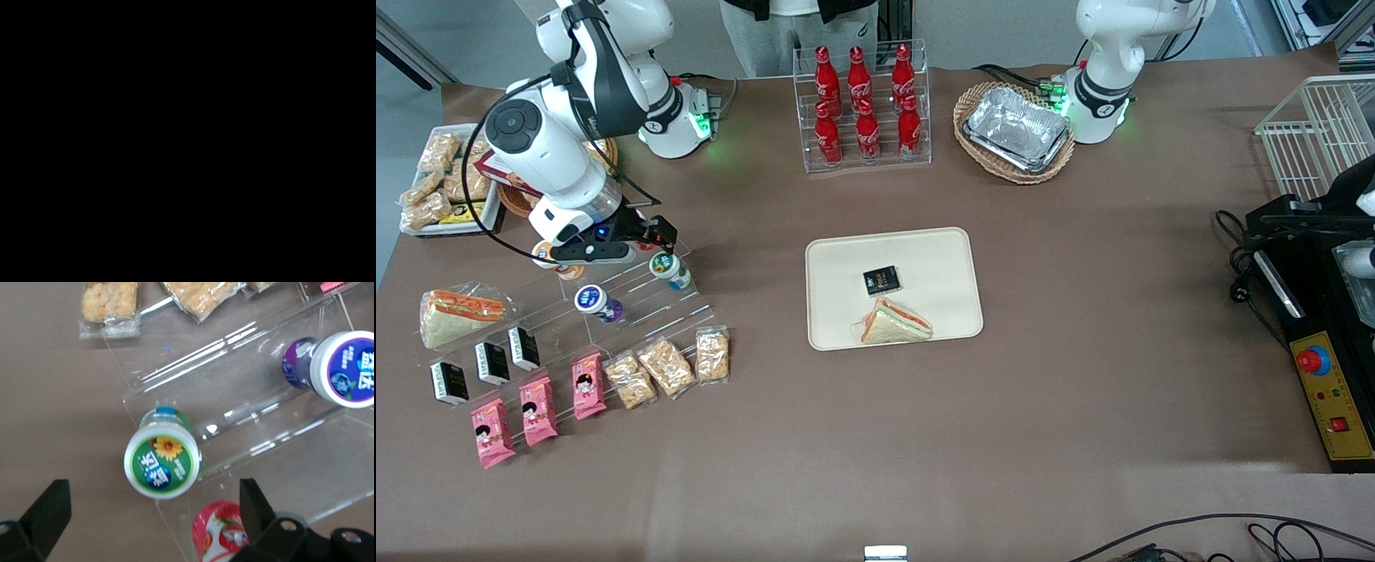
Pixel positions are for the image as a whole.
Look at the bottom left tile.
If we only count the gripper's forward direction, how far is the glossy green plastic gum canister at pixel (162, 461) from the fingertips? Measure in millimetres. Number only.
49
